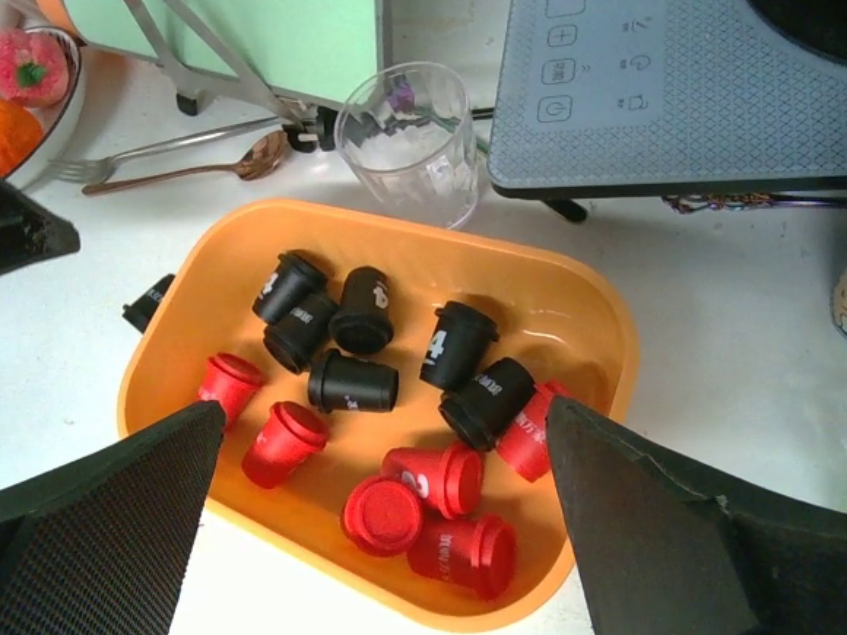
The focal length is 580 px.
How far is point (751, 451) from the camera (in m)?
0.258
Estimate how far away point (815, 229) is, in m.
0.284
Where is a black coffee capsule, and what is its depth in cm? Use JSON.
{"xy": [482, 409], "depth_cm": 27.3}
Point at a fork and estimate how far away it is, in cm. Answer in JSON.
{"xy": [95, 171], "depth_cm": 49.0}
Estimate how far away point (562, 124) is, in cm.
29.7
